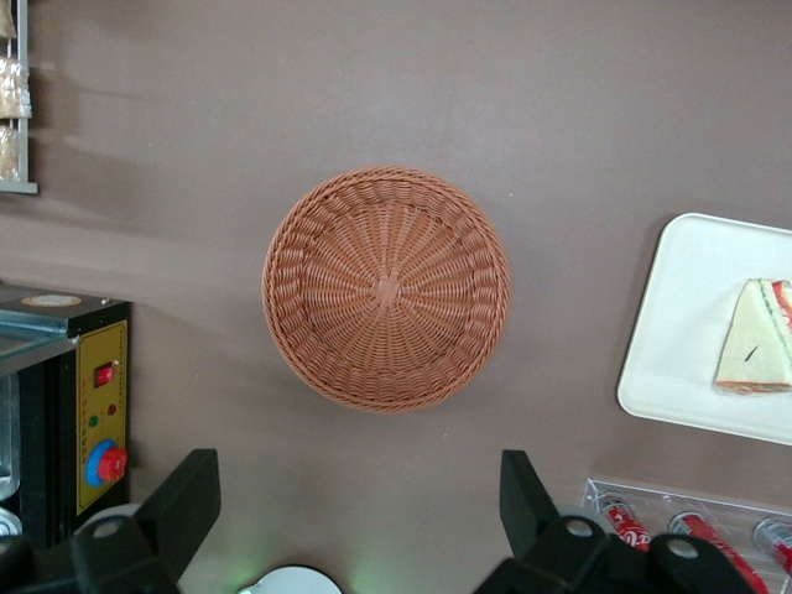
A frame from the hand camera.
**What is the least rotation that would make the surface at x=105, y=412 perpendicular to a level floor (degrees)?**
2

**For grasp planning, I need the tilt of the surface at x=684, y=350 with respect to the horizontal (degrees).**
0

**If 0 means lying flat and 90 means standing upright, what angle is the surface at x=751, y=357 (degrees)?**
85

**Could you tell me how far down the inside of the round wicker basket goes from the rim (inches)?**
1.8

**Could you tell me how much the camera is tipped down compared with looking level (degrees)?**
79

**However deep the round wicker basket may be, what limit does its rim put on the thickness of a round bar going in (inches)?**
10.8

